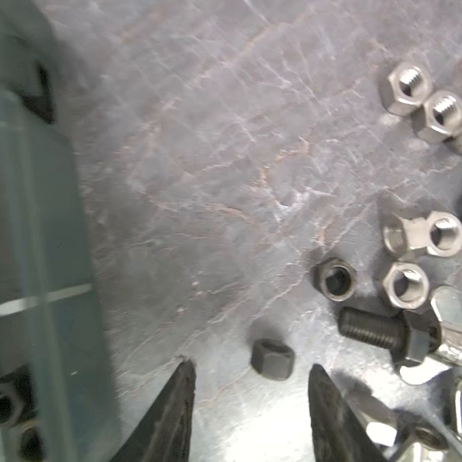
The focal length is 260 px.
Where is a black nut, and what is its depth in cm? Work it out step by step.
Position in the image: (272, 357)
Opposite edges: (251, 355), (293, 363)
Span in the image = sqrt((293 - 251)^2 + (363 - 355)^2) = 43 px
True span ≈ 2.1 cm
Distance from the camera = focal length * true span / span in the image = 260 * 2.1 / 43 = 12.7 cm
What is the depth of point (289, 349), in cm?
13.8
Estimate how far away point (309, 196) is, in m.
0.149
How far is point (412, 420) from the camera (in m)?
0.145
